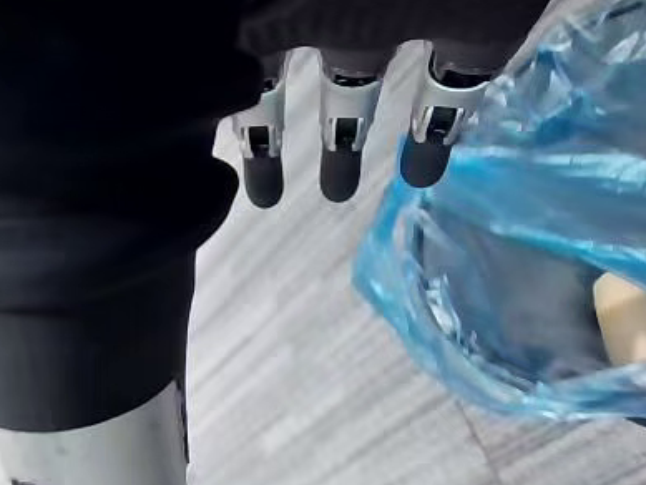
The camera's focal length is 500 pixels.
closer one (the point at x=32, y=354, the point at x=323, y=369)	the point at x=32, y=354
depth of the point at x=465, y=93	0.124 m
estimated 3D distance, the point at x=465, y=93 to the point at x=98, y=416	0.105 m
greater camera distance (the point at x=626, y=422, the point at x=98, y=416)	the point at x=626, y=422
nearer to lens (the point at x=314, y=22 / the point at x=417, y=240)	the point at x=314, y=22
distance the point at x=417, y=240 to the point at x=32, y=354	0.278 m
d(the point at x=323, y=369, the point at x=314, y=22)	0.641 m
